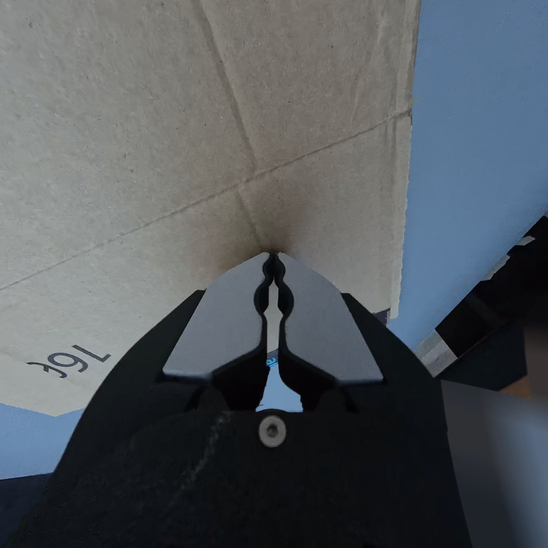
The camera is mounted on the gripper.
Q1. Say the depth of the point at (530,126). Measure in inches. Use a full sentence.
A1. Along the camera's viewing axis, the point at (530,126) is 5.1 inches out.

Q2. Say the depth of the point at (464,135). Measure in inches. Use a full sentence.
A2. Along the camera's viewing axis, the point at (464,135) is 5.0 inches out.

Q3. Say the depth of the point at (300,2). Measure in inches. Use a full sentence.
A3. Along the camera's viewing axis, the point at (300,2) is 3.4 inches out.

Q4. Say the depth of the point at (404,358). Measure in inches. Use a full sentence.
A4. Along the camera's viewing axis, the point at (404,358) is 2.7 inches out.

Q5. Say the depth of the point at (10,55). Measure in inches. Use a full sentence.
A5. Along the camera's viewing axis, the point at (10,55) is 3.3 inches out.

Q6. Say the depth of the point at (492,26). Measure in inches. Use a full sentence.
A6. Along the camera's viewing axis, the point at (492,26) is 3.9 inches out.

